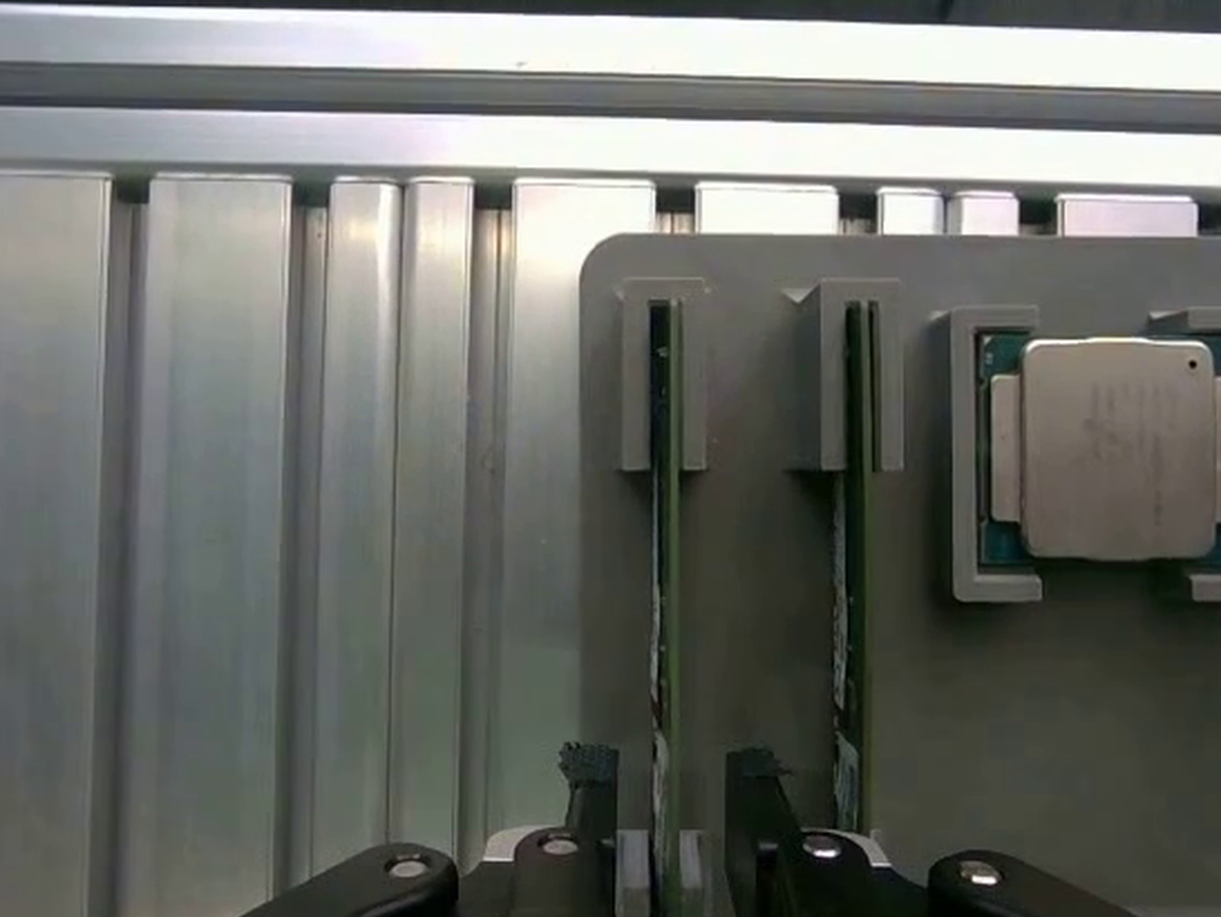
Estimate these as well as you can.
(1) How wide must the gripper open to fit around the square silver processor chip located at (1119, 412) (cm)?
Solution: approximately 3.8 cm
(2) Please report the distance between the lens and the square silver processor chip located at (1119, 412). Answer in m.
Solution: approximately 0.169 m
